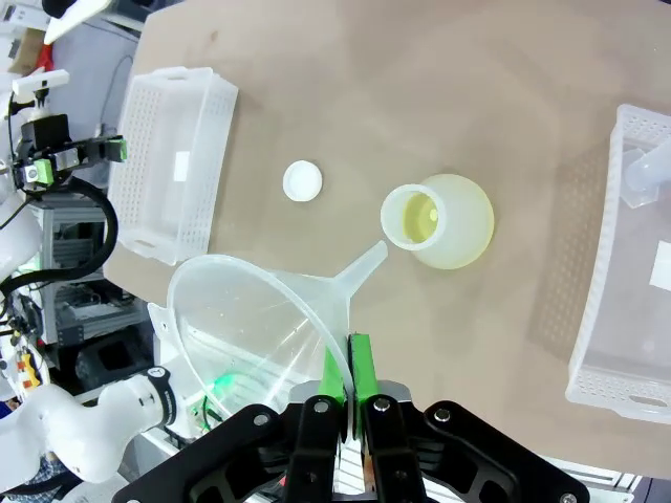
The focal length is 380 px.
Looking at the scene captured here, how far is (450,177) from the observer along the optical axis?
0.385 meters

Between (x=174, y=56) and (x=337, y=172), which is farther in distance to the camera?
(x=174, y=56)

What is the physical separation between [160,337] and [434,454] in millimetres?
882

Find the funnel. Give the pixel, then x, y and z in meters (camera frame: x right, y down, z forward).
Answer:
(262, 325), at (-0.037, 0.034, 0.182)

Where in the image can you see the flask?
(440,218)

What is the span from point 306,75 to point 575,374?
0.488m

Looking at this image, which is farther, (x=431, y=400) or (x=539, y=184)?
(x=431, y=400)

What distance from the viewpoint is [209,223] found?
0.567 metres

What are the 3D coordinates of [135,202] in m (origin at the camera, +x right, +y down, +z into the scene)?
(-0.370, -0.100, 0.627)

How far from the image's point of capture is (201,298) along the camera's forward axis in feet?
0.556

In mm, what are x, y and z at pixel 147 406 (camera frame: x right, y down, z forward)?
(-359, 282, 619)

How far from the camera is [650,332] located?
0.318 m

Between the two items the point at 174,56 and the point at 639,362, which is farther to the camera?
the point at 174,56

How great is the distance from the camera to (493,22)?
0.371 m

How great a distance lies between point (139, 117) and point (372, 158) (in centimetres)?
43.1

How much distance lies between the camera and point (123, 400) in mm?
583

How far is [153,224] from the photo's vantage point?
2.092ft

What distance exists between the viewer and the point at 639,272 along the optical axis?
0.324 metres

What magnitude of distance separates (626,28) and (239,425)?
1.746ft
